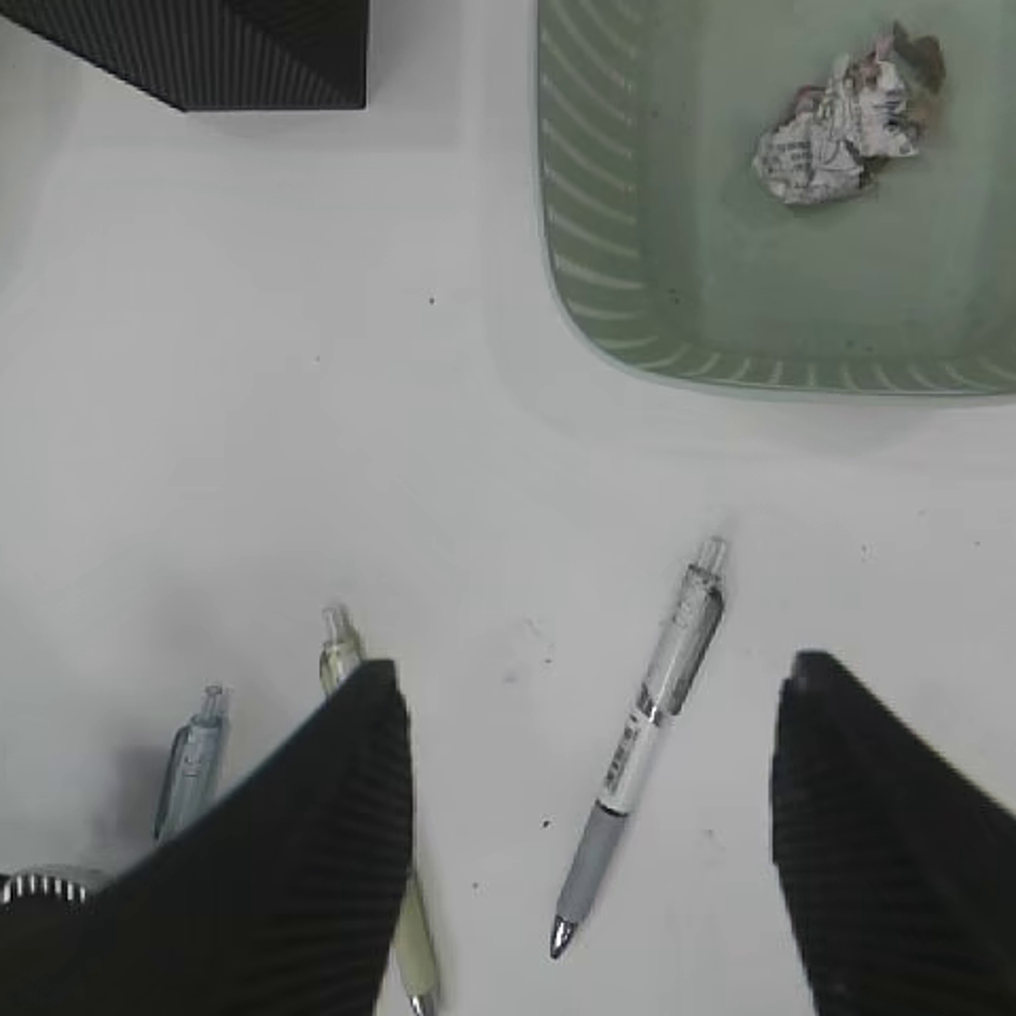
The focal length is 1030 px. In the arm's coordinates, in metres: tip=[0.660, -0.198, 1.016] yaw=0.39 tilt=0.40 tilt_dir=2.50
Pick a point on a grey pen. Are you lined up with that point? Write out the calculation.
Grey pen: pixel (697, 614)
Going straight down, the gripper lands at: (715, 485)
Offset right in the image ~ -0.005 m
Offset up in the image ~ -0.041 m
Image right, in the arm's axes = (cos(yaw), sin(yaw)) = (cos(0.39), sin(0.39)) = (0.925, 0.380)
Image up, in the arm's axes = (-sin(yaw), cos(yaw)) = (-0.380, 0.925)
Move = offset right * image right + offset up * image up = -0.005 * (0.925, 0.380) + (-0.041) * (-0.380, 0.925) = (0.011, -0.040) m
Goal = tip + move = (0.660, -0.198) + (0.011, -0.040) = (0.671, -0.238) m
Length of the move = sqrt(0.011**2 + (-0.040)**2) = 0.041 m
Lined up (within 0.02 m)? 0.041 >= 0.02, so no
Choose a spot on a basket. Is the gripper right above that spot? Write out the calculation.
Basket: pixel (1010, 259)
Going straight down, the gripper lands at: (715, 485)
Offset right in the image ~ 0.087 m
Offset up in the image ~ 0.070 m
Image right, in the arm's axes = (cos(yaw), sin(yaw)) = (cos(0.39), sin(0.39)) = (0.925, 0.380)
Image up, in the arm's axes = (-sin(yaw), cos(yaw)) = (-0.380, 0.925)
Move = offset right * image right + offset up * image up = 0.087 * (0.925, 0.380) + 0.070 * (-0.380, 0.925) = (0.054, 0.098) m
Goal = tip + move = (0.660, -0.198) + (0.054, 0.098) = (0.714, -0.100) m
Length of the move = sqrt(0.054**2 + 0.098**2) = 0.112 m
Lined up (within 0.02 m)? 0.112 >= 0.02, so no
